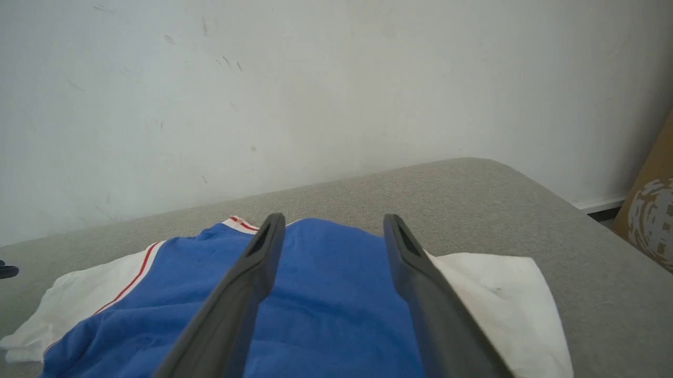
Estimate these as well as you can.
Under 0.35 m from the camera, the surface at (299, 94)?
No
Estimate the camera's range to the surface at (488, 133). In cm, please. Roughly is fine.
55 cm
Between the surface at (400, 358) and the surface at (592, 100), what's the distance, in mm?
687 mm
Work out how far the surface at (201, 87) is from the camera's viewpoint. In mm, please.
462 mm
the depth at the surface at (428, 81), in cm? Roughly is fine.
49 cm
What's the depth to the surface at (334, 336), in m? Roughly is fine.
0.20 m
